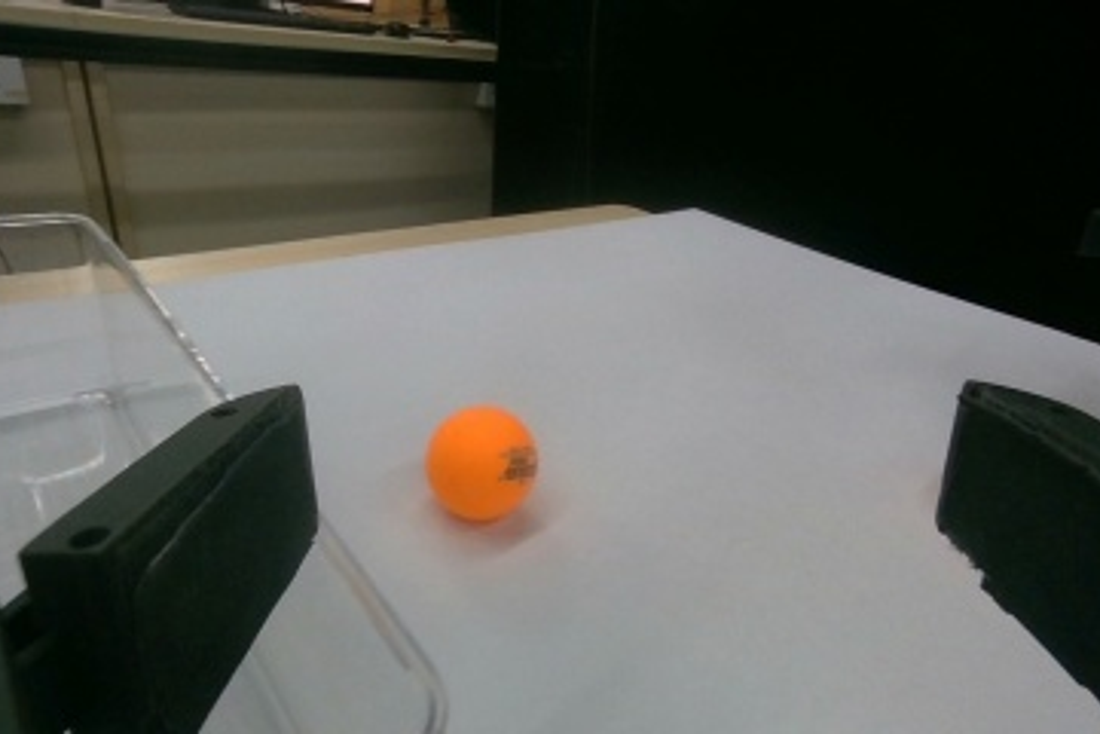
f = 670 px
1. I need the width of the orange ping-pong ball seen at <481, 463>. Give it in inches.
Approximately 1.5 inches
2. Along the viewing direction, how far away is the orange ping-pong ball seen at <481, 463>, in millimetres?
Approximately 222 millimetres
